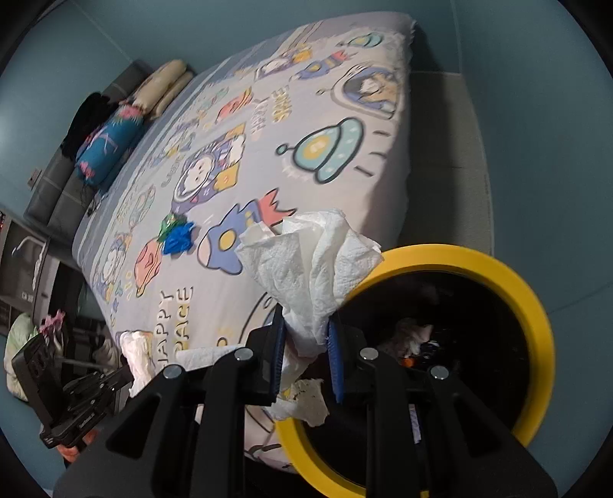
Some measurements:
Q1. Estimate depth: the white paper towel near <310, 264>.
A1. 4.0 inches

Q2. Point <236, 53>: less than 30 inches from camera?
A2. No

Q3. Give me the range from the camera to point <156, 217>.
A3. 23.2 inches

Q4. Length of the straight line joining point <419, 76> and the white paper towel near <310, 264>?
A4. 63.5 inches

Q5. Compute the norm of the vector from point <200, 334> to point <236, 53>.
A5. 74.4 inches

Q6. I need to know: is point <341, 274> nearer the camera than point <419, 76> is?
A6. Yes

